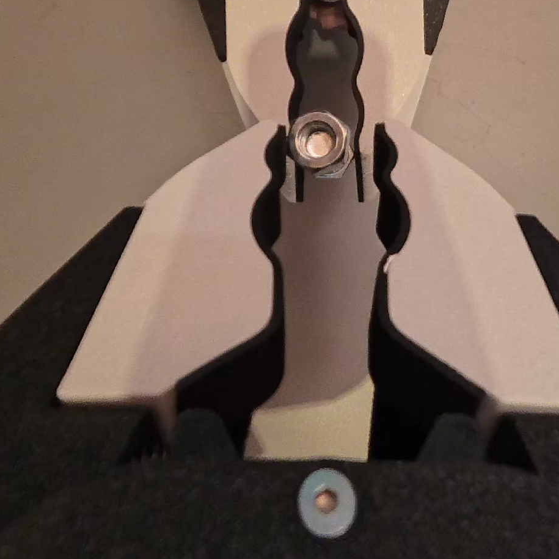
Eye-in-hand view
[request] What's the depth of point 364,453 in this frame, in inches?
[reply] Approximately 11.5 inches.
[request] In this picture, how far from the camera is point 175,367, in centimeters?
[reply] Approximately 7.2 centimeters.
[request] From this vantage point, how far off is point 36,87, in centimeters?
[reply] Approximately 29.5 centimeters.
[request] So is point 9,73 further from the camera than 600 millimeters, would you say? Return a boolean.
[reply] False
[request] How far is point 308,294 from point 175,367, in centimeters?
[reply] Approximately 21.8 centimeters.
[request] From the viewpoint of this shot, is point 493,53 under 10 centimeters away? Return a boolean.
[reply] False
